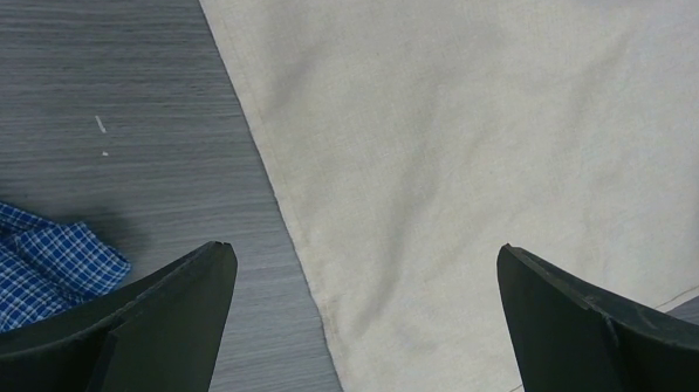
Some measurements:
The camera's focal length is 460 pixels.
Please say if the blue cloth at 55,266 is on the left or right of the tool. left
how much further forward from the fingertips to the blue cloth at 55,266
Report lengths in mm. 52 mm
